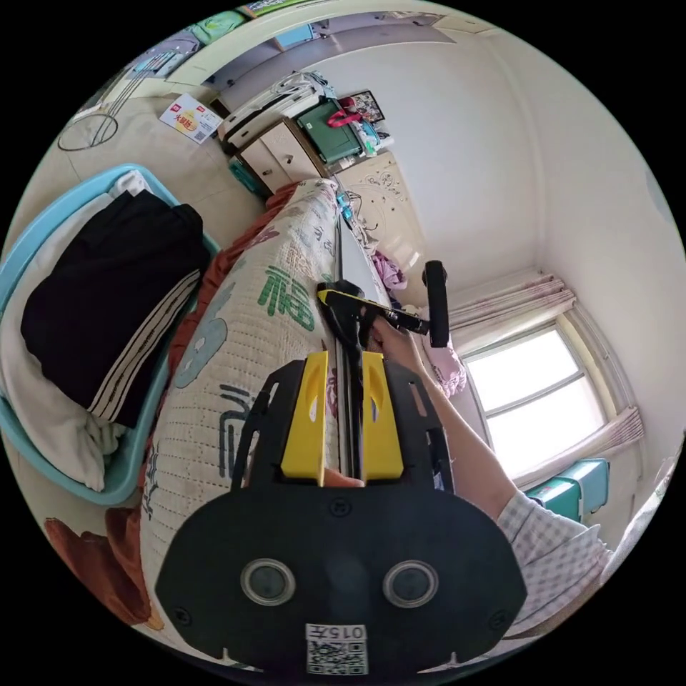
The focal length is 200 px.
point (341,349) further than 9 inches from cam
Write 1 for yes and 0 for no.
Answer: 1
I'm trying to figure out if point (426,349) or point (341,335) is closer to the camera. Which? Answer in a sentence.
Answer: Point (341,335) sits closer.
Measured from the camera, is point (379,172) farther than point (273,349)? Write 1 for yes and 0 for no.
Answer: 1
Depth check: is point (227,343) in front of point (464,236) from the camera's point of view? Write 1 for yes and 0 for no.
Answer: 1
